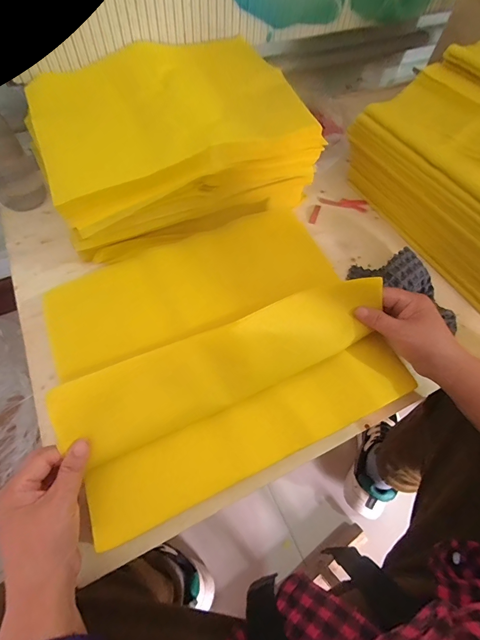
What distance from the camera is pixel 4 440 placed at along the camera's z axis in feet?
2.327

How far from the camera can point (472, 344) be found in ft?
1.429

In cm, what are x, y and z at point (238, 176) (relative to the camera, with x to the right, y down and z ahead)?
(-0.2, -19.7, 44.0)

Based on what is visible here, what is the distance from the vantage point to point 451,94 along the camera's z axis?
44.5 centimetres

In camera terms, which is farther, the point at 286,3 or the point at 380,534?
the point at 380,534

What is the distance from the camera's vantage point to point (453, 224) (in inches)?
16.57

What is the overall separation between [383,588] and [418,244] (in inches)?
17.59

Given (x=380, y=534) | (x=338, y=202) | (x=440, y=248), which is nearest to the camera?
(x=440, y=248)

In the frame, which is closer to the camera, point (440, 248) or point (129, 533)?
point (129, 533)

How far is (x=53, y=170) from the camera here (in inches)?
14.93

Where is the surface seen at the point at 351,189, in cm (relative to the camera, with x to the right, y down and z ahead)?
(20.3, -23.9, 58.6)

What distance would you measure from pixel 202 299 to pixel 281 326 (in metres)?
0.126

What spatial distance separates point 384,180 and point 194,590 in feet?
2.470

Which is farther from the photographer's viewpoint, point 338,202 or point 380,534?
point 380,534

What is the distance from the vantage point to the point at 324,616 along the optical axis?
26.0 cm

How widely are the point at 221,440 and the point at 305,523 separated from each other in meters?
0.490

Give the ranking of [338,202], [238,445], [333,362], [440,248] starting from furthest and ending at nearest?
1. [338,202]
2. [440,248]
3. [333,362]
4. [238,445]

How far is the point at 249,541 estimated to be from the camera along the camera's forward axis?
0.652 meters

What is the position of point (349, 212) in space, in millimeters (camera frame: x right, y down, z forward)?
(184, -180, 537)

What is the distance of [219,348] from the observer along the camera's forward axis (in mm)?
304

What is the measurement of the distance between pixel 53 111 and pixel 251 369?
419mm

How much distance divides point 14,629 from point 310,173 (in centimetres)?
57.6

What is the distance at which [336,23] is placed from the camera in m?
0.617
